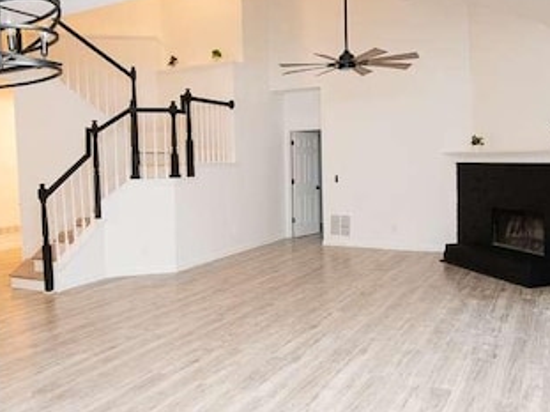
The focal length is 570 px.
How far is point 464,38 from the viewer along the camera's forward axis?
8101 mm

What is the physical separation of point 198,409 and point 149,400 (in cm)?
35

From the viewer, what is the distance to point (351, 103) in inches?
355

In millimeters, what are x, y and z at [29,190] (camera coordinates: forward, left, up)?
(7893, 3476, 226)

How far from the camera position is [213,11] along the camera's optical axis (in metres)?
9.10

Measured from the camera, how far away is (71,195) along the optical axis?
726 centimetres

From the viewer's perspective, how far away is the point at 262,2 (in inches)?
372

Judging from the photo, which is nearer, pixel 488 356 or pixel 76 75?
pixel 488 356

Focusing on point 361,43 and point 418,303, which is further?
point 361,43

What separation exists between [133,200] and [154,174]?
0.69 metres

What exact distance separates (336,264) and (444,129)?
256cm

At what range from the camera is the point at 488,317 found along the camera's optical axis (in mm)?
5172

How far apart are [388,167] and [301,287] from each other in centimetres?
314

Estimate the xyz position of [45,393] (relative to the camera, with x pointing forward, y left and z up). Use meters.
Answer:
(3.62, 1.48, -1.20)

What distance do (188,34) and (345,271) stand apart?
4.76 m

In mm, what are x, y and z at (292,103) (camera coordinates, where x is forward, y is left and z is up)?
(9971, -297, 1797)

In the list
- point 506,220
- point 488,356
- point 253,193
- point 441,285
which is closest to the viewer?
point 488,356

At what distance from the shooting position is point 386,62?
660cm

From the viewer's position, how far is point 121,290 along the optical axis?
6.45 m

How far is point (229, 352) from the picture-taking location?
171 inches

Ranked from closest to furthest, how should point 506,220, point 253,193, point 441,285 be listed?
point 441,285 → point 506,220 → point 253,193

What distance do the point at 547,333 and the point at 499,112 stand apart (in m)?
4.04

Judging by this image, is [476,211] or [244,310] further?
[476,211]
